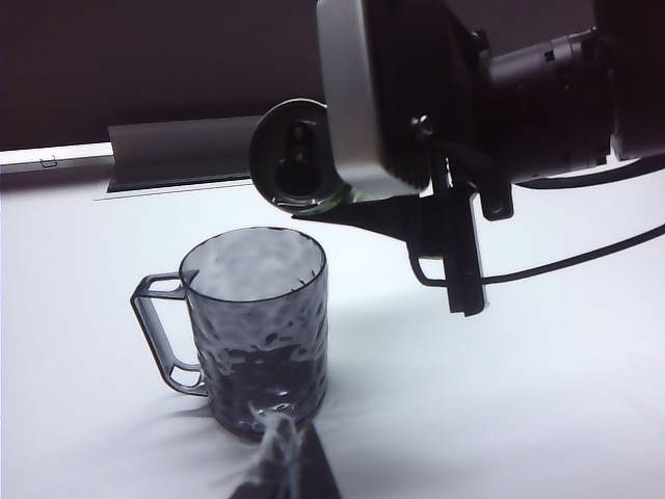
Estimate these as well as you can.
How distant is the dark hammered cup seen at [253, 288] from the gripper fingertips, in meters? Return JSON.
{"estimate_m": 0.207}

